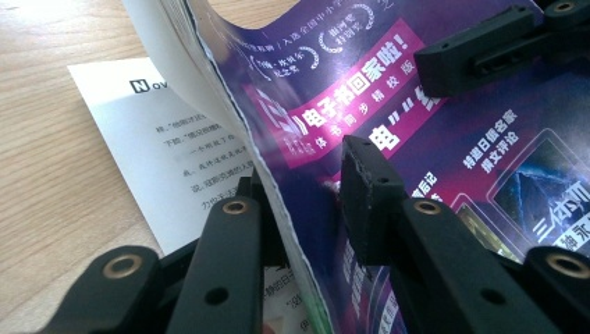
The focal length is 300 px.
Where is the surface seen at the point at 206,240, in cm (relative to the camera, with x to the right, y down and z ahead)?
(-1.8, 1.5, 6.3)

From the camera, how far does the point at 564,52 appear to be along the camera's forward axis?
10.7 cm

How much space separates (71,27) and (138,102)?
0.181ft

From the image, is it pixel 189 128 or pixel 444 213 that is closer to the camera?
pixel 444 213

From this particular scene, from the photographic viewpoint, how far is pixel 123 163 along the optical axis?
110 millimetres

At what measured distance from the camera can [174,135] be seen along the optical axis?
121 millimetres

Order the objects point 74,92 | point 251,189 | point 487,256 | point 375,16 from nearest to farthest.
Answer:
point 487,256
point 251,189
point 74,92
point 375,16

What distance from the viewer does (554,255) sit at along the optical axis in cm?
6.0

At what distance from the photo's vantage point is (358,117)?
137mm

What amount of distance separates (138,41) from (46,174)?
0.08 m

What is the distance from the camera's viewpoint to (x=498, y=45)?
0.375 ft

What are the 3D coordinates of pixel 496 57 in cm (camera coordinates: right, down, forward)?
(7.7, -4.2, 11.5)

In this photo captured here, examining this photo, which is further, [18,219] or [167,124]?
[167,124]

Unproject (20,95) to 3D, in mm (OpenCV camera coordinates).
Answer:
(-106, -28, 115)

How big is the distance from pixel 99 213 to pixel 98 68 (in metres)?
0.07

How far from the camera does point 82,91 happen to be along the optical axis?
12.2 cm

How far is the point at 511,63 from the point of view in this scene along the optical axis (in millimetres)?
116

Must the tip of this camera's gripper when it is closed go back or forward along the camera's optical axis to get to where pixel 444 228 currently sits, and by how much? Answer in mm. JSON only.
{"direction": "back", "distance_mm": 42}

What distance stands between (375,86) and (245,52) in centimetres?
6.2

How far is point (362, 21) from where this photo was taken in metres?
0.15

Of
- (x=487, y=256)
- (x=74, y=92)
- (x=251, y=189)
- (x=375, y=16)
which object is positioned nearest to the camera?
(x=487, y=256)

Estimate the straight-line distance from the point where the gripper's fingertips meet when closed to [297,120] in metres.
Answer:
0.03

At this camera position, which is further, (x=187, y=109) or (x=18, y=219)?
(x=187, y=109)

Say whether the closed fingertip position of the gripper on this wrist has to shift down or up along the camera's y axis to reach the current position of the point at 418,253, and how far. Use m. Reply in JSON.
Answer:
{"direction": "down", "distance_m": 0.023}

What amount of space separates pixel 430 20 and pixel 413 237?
0.13 m

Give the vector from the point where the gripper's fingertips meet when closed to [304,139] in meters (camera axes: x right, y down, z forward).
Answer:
(-0.001, -0.007, 0.016)
